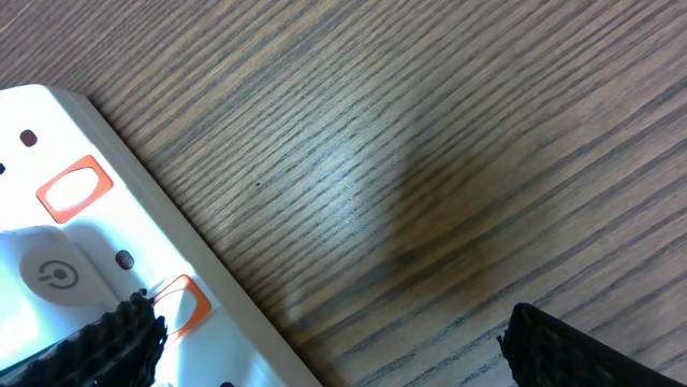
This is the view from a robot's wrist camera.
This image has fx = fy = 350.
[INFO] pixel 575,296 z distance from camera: 11.5 centimeters
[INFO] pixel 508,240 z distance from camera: 11.8 centimeters
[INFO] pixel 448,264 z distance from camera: 12.2 centimeters
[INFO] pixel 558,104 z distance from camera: 11.5 centimeters
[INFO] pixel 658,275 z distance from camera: 11.2 centimeters
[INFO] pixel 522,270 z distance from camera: 11.8 centimeters
